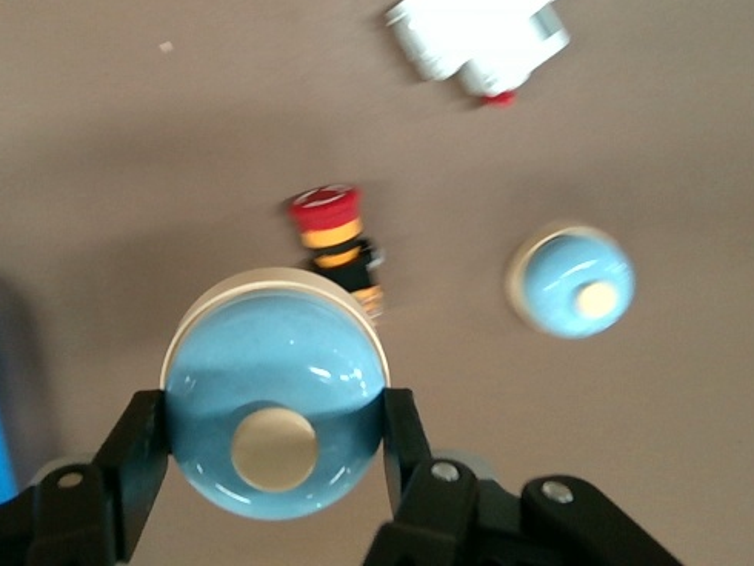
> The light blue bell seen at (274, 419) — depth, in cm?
13.5 cm
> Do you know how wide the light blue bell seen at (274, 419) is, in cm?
5.3 cm
